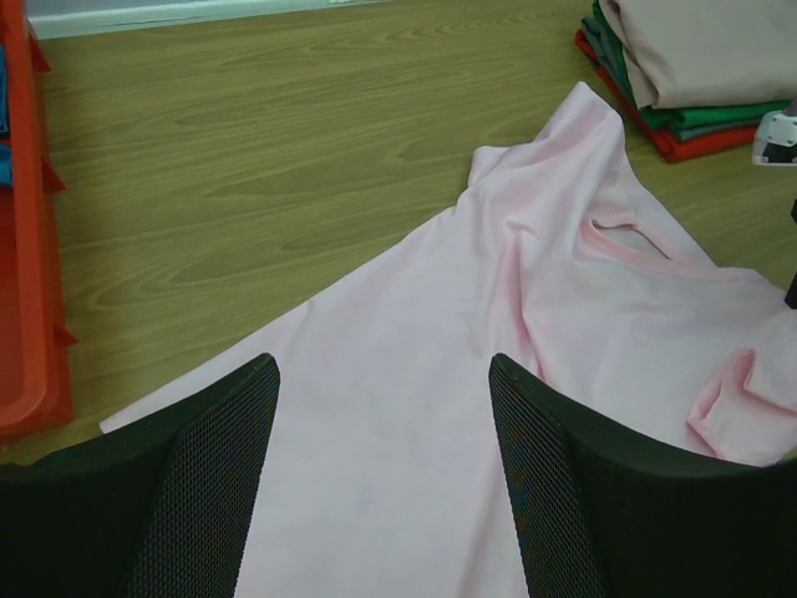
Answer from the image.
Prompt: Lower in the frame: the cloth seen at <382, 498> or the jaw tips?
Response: The cloth seen at <382, 498>.

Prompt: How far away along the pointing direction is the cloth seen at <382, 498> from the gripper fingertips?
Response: 1.5 in.

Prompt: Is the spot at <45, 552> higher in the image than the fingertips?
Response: No.

